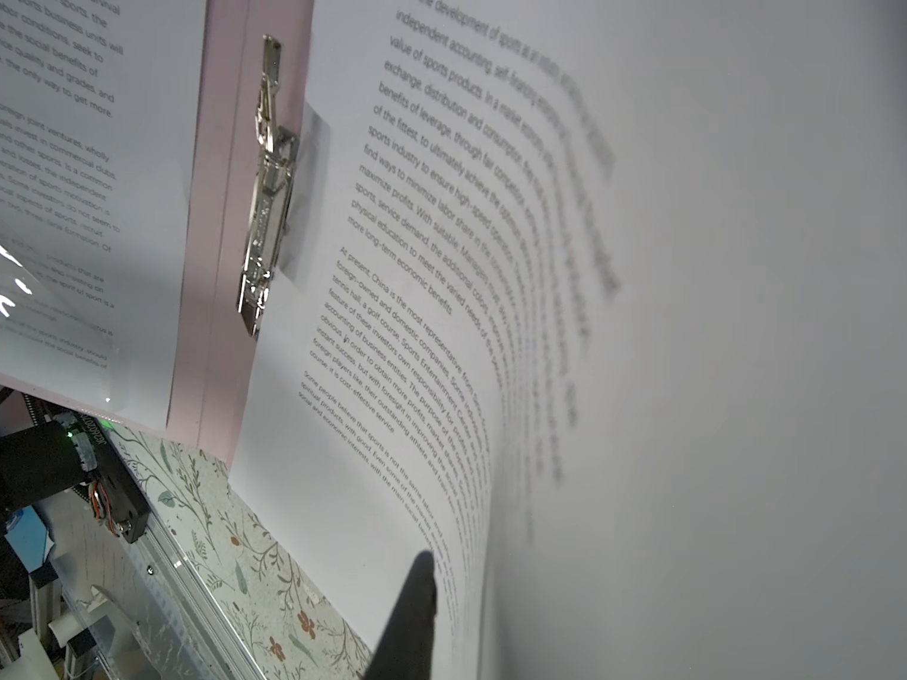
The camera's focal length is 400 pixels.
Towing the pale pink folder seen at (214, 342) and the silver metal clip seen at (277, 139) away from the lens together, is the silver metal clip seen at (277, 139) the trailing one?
yes

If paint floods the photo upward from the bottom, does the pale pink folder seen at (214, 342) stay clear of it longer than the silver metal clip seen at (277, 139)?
no

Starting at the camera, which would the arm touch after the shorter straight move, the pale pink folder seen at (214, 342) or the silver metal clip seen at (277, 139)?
the silver metal clip

